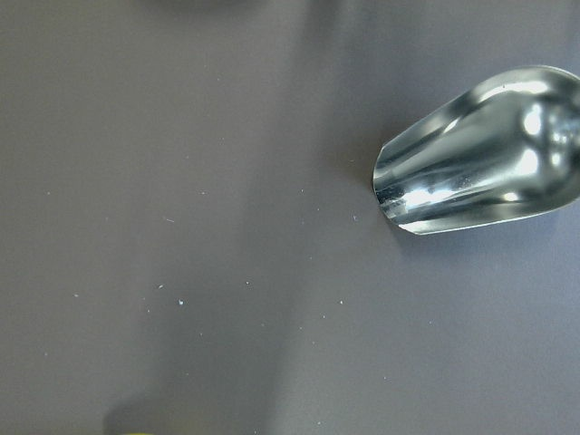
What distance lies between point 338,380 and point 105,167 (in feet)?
0.78

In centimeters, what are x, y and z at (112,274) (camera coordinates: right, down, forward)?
(-13.5, 4.4, 31.7)

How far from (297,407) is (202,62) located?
269 mm

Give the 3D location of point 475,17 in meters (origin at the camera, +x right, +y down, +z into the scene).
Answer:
(0.141, -0.152, 0.319)

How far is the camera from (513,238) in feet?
1.00

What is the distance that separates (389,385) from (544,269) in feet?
0.46

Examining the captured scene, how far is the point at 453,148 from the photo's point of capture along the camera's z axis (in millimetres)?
294

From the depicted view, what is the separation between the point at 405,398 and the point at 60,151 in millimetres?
319

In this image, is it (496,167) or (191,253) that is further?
(191,253)

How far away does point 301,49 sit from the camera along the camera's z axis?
0.32 m

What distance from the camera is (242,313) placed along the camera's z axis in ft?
1.02

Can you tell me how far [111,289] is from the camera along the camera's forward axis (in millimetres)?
316

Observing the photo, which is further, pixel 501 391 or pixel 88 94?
pixel 88 94

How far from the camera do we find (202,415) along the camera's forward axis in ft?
1.01

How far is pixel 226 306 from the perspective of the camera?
31.2 cm

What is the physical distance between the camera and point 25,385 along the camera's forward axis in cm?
31.4

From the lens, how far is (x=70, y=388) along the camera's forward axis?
0.31 m

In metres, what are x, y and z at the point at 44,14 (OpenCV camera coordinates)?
(-0.198, -0.162, 0.335)

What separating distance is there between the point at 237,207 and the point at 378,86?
0.14m

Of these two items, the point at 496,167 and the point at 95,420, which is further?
the point at 95,420

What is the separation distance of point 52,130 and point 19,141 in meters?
0.03
